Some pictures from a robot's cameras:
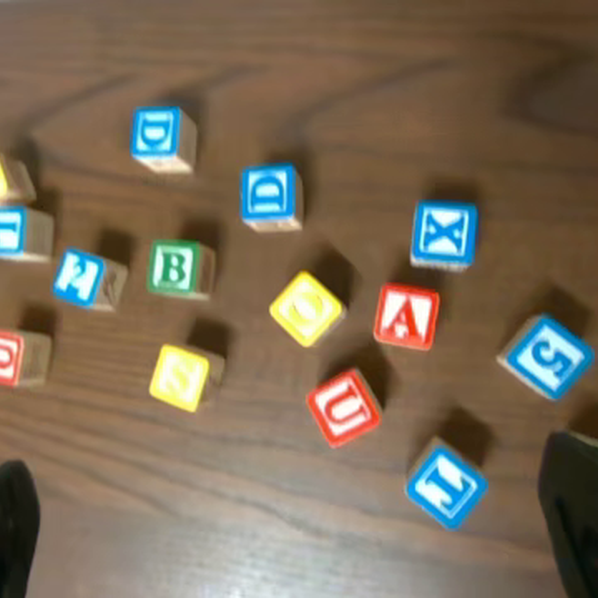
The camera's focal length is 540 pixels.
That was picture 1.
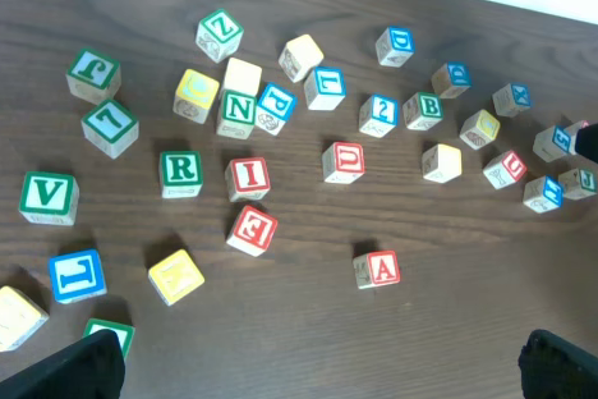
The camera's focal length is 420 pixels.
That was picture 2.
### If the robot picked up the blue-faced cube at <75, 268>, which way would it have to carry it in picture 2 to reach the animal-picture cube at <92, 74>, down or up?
up

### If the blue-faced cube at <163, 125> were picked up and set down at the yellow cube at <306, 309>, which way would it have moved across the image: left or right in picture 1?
right

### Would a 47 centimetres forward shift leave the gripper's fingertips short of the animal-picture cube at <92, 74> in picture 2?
no

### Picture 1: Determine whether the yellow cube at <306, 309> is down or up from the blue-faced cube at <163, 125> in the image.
down

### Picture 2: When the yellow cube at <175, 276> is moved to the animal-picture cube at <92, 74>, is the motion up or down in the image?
up

